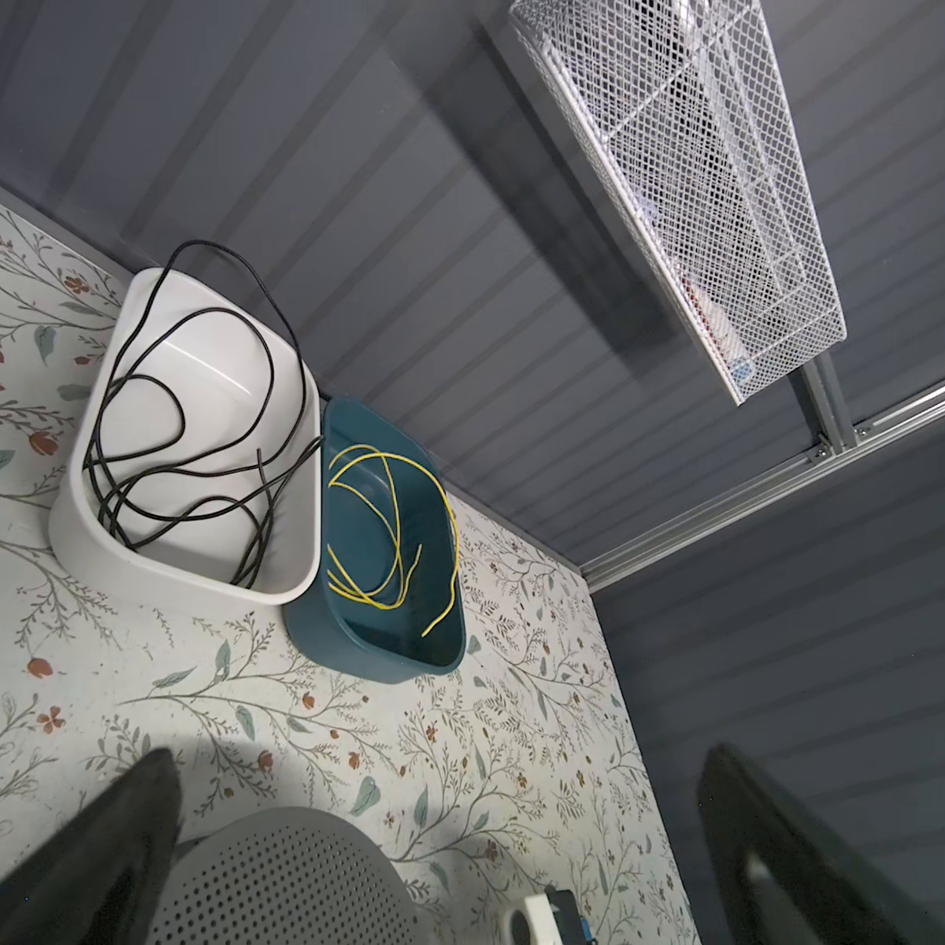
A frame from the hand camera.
Which way the blue bin near (353, 638) moves to reach the white plastic tub near (211, 362), left or right in the image: left.
Along the image's vertical axis, the white plastic tub near (211, 362) is displaced from the blue bin near (353, 638) in this direction: up.
